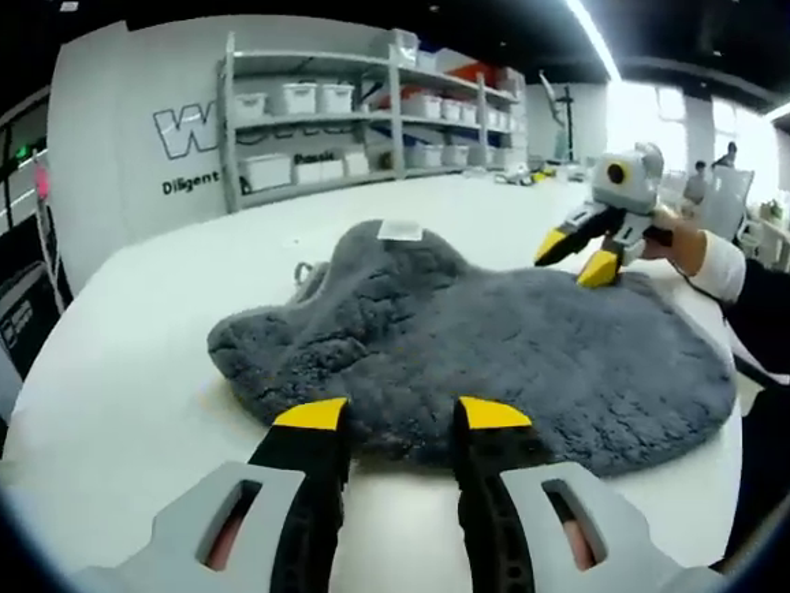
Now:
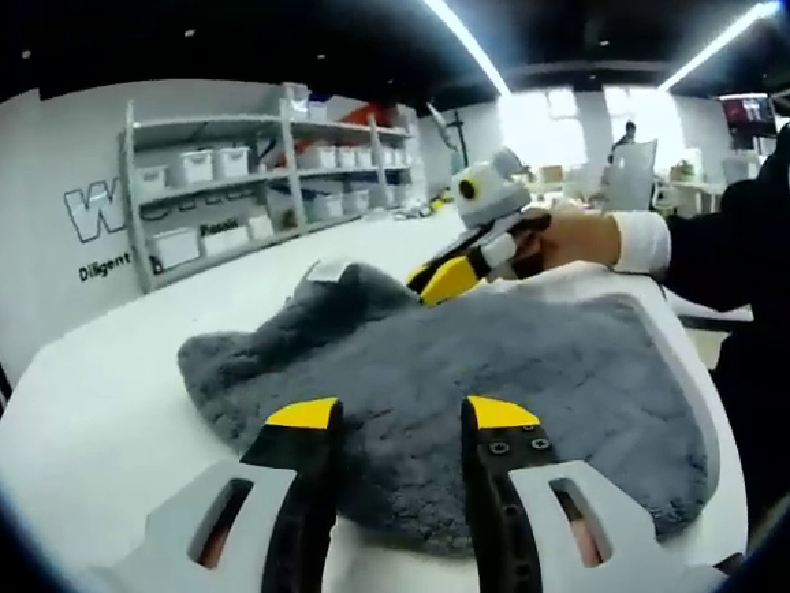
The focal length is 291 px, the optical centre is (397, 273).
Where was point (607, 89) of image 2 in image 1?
[715, 102]
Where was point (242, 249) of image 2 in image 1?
[335, 182]
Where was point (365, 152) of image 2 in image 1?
[470, 109]
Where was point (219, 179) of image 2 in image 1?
[320, 113]
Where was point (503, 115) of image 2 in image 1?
[612, 101]
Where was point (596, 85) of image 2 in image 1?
[705, 94]
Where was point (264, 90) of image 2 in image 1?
[374, 33]
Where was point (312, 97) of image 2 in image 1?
[421, 47]
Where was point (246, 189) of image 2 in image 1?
[347, 125]
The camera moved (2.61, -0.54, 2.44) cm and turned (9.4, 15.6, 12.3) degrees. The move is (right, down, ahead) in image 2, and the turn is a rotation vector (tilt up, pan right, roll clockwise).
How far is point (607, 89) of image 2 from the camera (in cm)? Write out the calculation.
Same point in image 1: (715, 102)
Lens distortion: too large to triangulate
Estimated depth ≈ 342.4 cm
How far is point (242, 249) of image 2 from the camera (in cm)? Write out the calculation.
Same point in image 1: (335, 182)
Lens distortion: too large to triangulate
Estimated depth ≈ 226.7 cm
